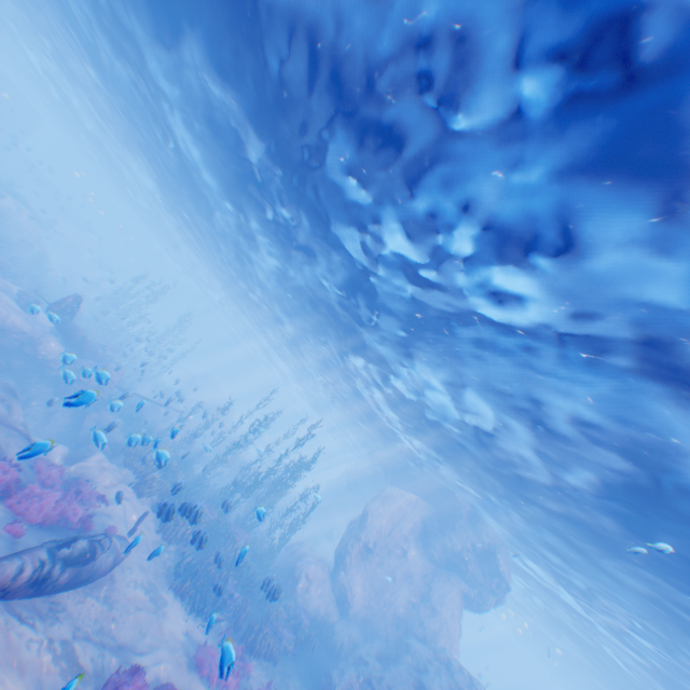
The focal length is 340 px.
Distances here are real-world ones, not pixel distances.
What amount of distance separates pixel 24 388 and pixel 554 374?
2497cm

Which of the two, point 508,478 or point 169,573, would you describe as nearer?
point 169,573

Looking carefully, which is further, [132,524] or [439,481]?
[439,481]

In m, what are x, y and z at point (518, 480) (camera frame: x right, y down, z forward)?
(7.83, 6.12, 15.61)

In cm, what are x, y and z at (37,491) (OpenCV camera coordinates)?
(-868, 412, 973)

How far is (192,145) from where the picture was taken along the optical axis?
17.6 meters

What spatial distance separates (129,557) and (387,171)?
49.1 ft

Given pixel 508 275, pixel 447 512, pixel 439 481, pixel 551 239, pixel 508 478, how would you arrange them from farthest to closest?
1. pixel 439 481
2. pixel 447 512
3. pixel 508 478
4. pixel 508 275
5. pixel 551 239

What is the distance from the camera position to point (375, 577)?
2117 cm

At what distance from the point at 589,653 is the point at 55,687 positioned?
123ft

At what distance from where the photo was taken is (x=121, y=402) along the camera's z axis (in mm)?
11641

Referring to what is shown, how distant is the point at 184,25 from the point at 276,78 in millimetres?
4648

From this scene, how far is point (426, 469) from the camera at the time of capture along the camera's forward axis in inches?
1048

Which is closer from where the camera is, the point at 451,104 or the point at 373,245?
the point at 451,104

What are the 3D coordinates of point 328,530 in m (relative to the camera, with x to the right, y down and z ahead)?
(-1.79, 19.93, 36.97)

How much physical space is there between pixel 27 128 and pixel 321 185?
58405mm

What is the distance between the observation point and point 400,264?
11.2 metres

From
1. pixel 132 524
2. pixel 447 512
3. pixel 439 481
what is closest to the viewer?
pixel 132 524

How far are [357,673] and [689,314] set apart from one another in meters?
18.1

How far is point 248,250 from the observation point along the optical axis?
22.8m

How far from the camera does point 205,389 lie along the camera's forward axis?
4772cm

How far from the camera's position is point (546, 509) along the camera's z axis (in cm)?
1548

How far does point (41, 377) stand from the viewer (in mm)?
19812
